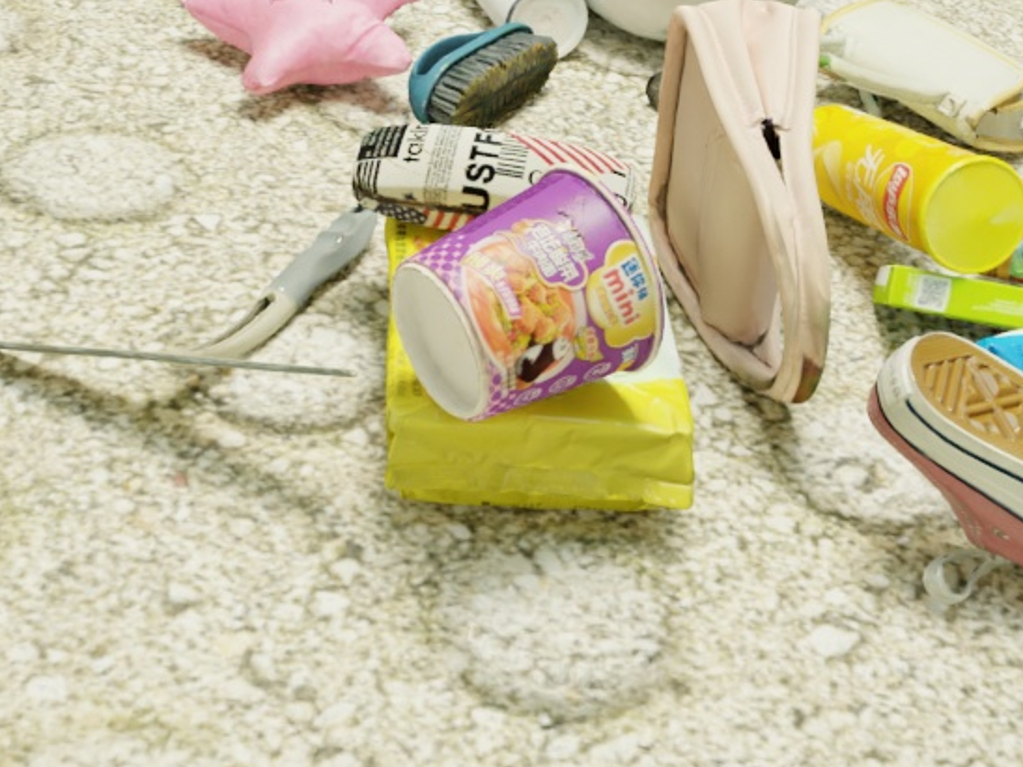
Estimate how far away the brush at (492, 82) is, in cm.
123.5
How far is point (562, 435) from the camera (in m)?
0.905
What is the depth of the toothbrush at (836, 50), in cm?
138.5
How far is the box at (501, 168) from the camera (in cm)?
97.6
